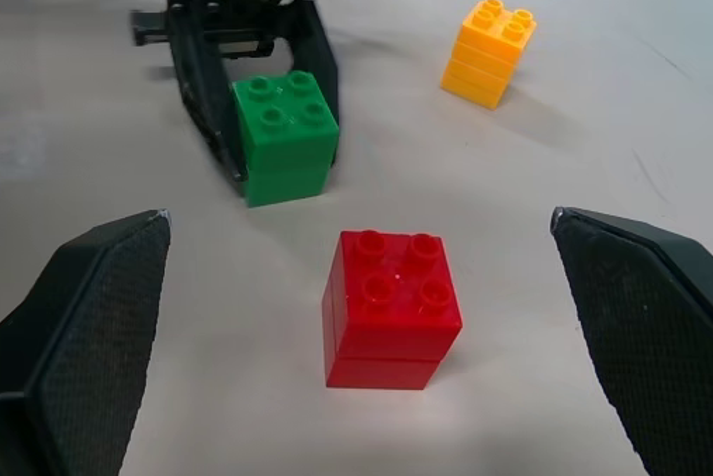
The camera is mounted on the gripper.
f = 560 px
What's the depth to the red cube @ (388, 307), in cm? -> Roughly 14.5 cm from the viewpoint.
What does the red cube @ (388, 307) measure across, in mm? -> I'd put it at 40 mm.
